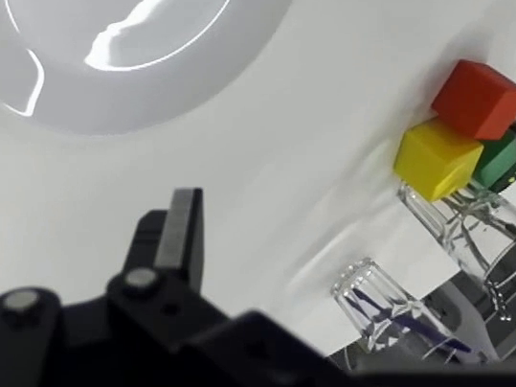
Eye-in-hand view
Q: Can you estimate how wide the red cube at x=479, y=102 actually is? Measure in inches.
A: 2.6 inches.
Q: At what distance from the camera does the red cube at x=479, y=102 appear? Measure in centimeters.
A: 54.2 centimeters.
